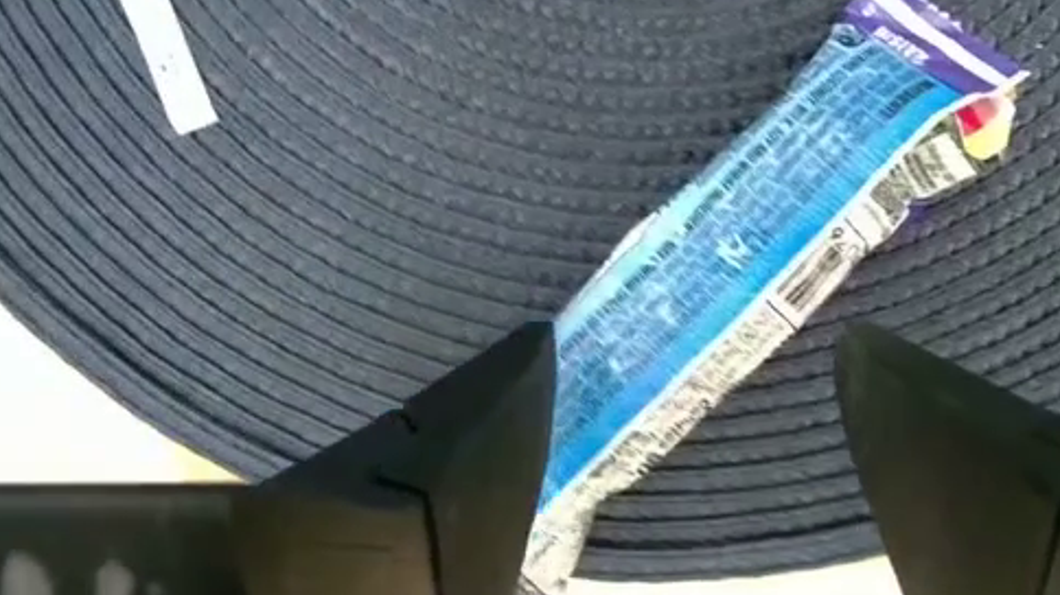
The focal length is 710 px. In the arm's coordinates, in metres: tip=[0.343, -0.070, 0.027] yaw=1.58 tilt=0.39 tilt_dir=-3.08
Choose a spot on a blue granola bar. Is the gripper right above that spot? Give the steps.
Blue granola bar: at (774, 270)
Where the gripper would land: (696, 346)
Error right in the image ~ 0.013 m
Error up in the image ~ 0.014 m
Image right, in the arm's axes = (cos(yaw), sin(yaw)) = (cos(1.58), sin(1.58)) = (-0.009, 1.000)
Image up, in the arm's axes = (-sin(yaw), cos(yaw)) = (-1.000, -0.009)
Move = error right * image right + error up * image up = 0.013 * (-0.009, 1.000) + 0.014 * (-1.000, -0.009) = (-0.014, 0.013) m
Goal = tip + move = (0.343, -0.070) + (-0.014, 0.013) = (0.329, -0.057) m
Length of the move = sqrt((-0.014)**2 + 0.013**2) = 0.019 m
Lined up (within 0.02 m)? 0.019 < 0.02, so yes
